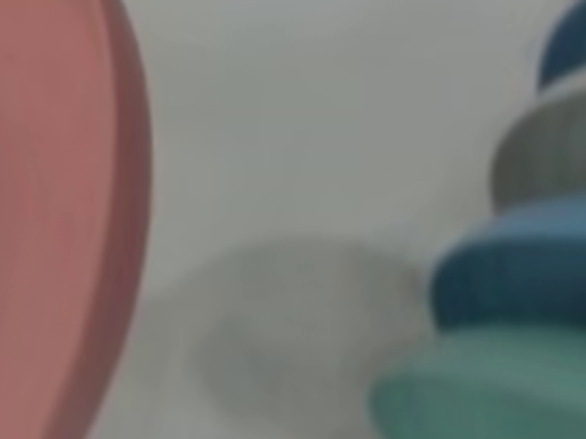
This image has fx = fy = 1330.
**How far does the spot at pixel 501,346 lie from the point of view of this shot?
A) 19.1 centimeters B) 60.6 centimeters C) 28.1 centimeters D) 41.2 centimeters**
C)

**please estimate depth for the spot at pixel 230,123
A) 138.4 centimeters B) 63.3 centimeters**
B)

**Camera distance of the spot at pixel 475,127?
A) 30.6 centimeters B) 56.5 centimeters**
B)

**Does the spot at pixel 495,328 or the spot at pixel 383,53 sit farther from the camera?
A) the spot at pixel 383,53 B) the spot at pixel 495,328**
A)

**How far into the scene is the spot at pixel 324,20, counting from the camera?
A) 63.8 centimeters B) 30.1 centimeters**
A)

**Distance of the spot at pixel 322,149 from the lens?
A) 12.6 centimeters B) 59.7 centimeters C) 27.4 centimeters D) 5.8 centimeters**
B)

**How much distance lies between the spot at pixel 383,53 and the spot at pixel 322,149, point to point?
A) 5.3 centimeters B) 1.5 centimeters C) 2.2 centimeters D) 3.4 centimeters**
A)

